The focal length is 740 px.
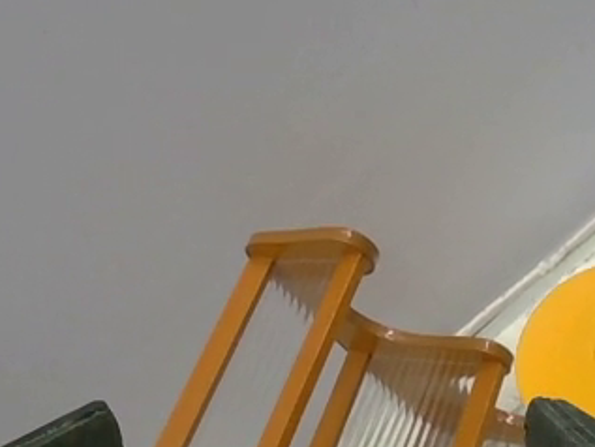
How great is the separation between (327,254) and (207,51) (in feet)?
0.59

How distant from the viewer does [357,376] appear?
23.35 inches

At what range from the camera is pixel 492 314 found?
757 mm

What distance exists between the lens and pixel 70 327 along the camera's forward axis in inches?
24.02

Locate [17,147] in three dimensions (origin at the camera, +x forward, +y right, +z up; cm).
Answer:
(53.9, -19.3, 5.1)

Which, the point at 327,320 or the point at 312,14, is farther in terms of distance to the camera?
the point at 312,14

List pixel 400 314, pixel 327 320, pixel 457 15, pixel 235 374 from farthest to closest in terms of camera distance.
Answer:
pixel 400 314 > pixel 457 15 > pixel 235 374 > pixel 327 320

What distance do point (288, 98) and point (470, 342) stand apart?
0.776 ft

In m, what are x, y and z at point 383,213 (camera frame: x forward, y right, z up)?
(0.673, 0.079, 0.008)

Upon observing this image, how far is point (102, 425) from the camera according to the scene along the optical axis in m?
0.14

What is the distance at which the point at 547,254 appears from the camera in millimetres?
761

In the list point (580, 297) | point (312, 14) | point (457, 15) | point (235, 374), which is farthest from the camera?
point (457, 15)

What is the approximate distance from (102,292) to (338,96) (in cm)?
24.8

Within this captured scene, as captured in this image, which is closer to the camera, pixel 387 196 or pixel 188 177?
pixel 188 177

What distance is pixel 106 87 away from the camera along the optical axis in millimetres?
544

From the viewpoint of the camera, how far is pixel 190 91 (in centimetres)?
56.6

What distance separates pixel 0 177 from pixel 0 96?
2.26 inches

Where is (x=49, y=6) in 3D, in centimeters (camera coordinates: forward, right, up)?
(51.2, -15.9, 13.8)

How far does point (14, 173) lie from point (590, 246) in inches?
21.11

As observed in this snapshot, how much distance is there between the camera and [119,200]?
0.58 meters

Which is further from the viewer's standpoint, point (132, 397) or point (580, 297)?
point (132, 397)

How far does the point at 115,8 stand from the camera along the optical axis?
20.69 inches
